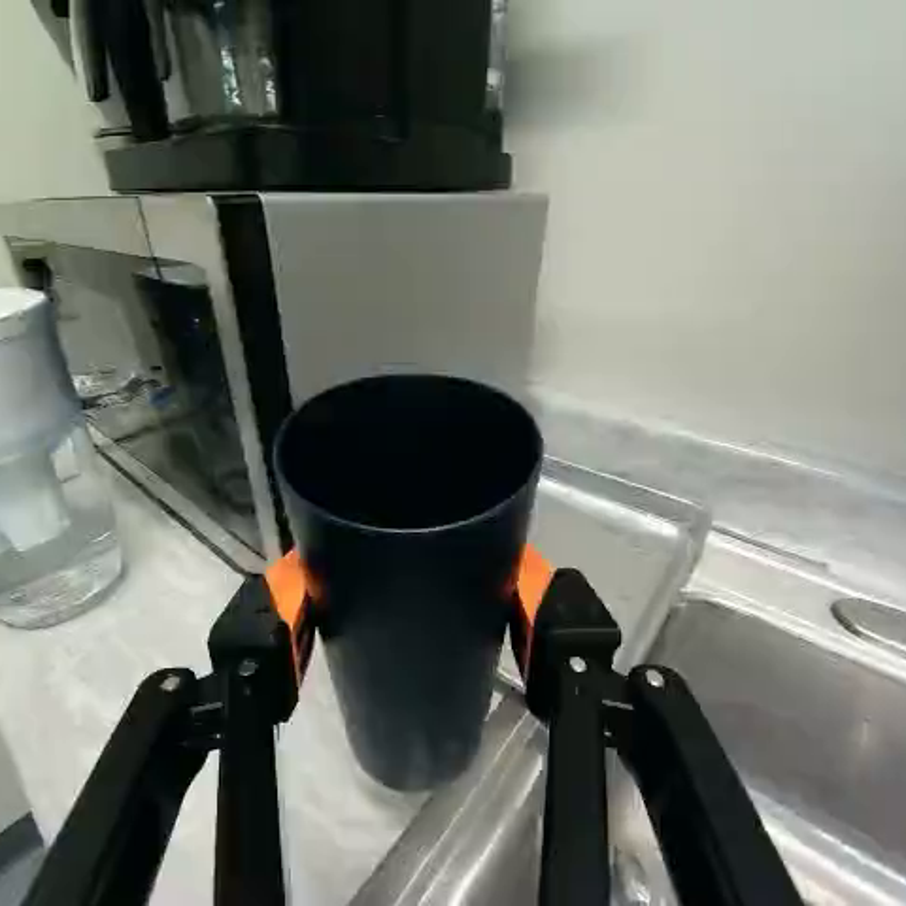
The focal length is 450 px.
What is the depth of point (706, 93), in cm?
39.4
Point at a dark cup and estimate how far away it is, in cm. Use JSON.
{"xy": [418, 642], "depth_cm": 12.3}
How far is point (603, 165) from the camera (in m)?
0.468
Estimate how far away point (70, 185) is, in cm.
67.0
